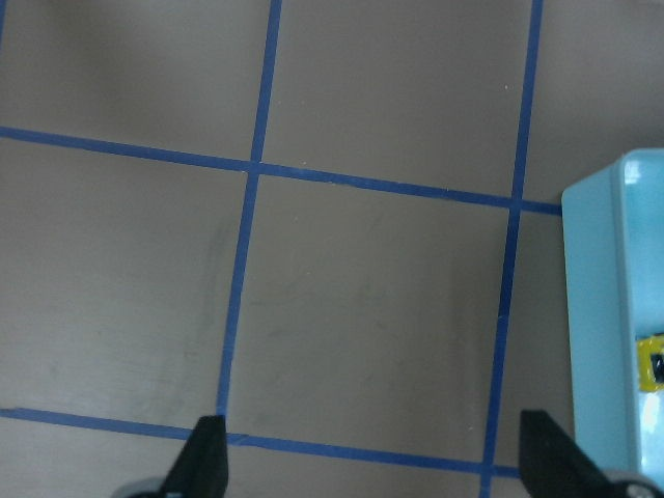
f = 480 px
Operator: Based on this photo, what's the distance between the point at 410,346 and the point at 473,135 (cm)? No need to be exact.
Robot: Close to 20 centimetres.
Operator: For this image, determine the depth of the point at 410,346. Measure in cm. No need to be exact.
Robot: About 43 centimetres.
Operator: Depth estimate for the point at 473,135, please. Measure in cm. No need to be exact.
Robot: Approximately 43 centimetres.
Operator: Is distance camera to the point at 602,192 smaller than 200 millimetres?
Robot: no
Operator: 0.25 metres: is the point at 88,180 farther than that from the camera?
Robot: yes
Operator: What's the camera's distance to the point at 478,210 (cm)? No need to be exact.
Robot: Looks like 43 centimetres.
